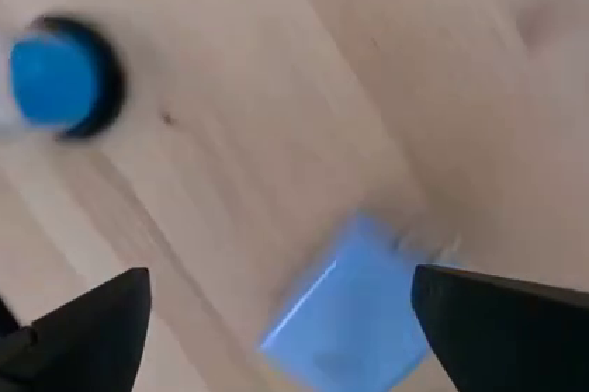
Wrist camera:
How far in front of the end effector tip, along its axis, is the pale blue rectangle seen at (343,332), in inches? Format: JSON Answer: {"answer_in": 1.4}
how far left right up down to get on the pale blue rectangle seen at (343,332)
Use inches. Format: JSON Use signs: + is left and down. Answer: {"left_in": -0.9, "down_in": 1.5}
